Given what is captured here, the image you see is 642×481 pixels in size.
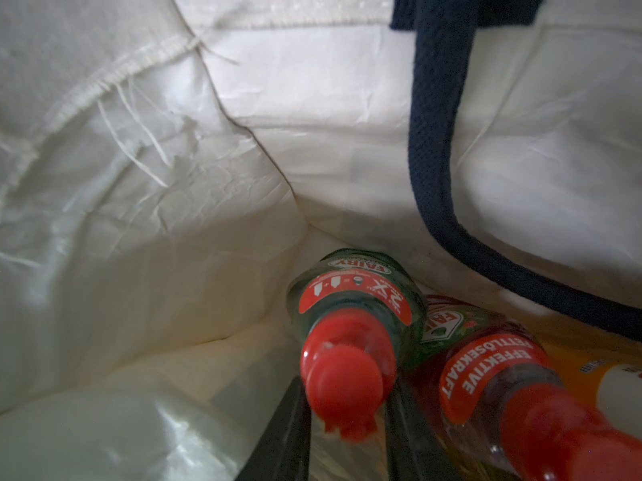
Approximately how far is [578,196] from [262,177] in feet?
0.446

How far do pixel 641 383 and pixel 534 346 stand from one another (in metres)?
0.048

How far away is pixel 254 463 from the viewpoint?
66 mm

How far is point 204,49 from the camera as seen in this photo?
0.250 ft

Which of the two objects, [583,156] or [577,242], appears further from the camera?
[577,242]

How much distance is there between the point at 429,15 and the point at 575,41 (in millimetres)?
37

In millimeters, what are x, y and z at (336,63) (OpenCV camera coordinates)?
(5, -48, 78)

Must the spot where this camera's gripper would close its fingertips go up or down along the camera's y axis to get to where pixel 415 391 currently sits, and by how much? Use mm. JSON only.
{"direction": "down", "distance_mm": 24}

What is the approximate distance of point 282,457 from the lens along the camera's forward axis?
0.067 meters

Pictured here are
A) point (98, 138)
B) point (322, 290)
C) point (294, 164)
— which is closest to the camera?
point (98, 138)

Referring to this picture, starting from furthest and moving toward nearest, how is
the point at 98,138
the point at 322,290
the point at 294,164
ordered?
the point at 294,164, the point at 322,290, the point at 98,138

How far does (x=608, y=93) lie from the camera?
67mm

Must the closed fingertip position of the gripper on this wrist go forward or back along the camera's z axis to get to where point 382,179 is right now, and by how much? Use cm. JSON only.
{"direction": "forward", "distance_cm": 3.7}

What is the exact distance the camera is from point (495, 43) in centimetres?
6.8

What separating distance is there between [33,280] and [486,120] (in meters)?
0.140

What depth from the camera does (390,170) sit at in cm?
12.3

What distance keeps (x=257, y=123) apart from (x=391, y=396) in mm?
99

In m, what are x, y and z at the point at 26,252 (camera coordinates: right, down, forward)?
(-0.074, 0.003, 0.076)

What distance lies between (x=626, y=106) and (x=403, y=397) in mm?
100

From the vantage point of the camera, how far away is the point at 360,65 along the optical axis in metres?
0.077

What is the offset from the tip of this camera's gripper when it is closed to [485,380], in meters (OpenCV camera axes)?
(0.058, 0.003, 0.009)

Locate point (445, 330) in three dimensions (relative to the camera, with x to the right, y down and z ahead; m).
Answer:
(0.068, 0.045, 0.141)

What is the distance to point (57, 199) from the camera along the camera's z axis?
75 millimetres

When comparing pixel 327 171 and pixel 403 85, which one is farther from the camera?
pixel 327 171

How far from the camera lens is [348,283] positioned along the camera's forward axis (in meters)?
0.109

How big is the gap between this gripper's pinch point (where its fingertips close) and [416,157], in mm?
86

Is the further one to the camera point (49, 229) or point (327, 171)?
point (327, 171)
